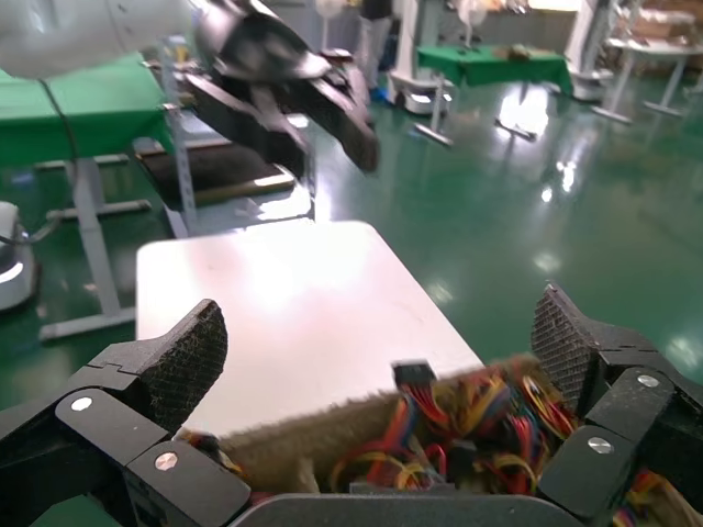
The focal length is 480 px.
camera to the surface at 696,343 distance pls
[A] 1.7 m
[B] 0.2 m
[C] 0.9 m
[D] 0.5 m
A
Looking at this photo, is the surface at 617,33 or the surface at 296,255 farther from where the picture was taken?
[A] the surface at 296,255
[B] the surface at 617,33
B
Do you think the surface at 12,459 or the surface at 607,269 is closer to the camera?
[A] the surface at 12,459
[B] the surface at 607,269
A
Any idea how far the surface at 617,33 is from the surface at 296,255?
[A] 12.6 m
[B] 7.0 m
[C] 3.9 m
C
What's the depth of the surface at 604,314 in this frame?
[A] 1.8 m
[B] 0.9 m
A
Give me the range from the camera to the surface at 419,242.
[A] 3.6 m
[B] 2.2 m
B
